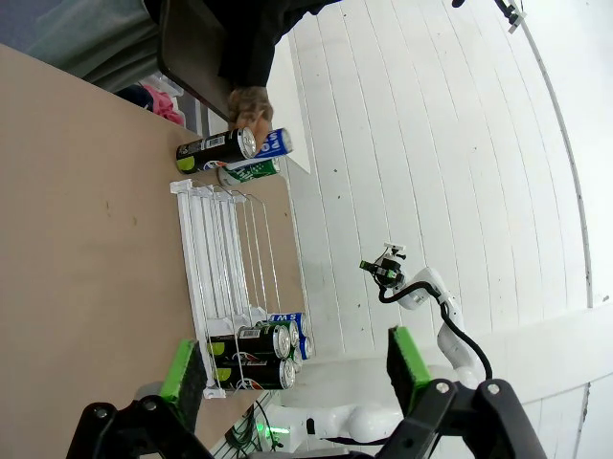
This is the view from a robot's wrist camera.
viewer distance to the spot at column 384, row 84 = 211 centimetres
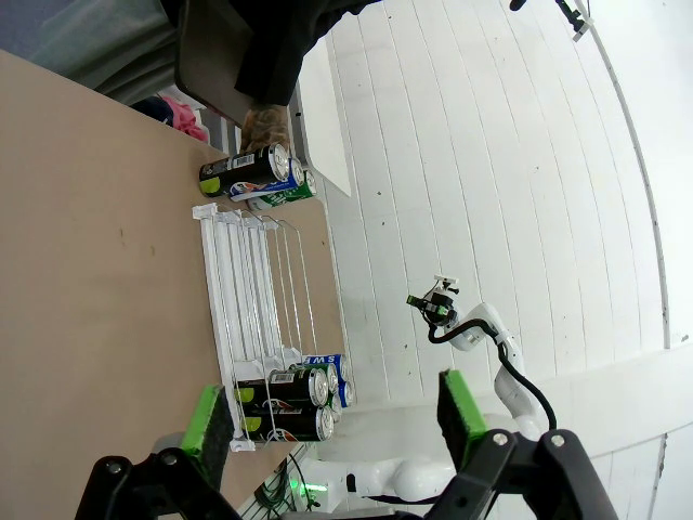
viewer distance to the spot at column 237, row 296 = 63 centimetres
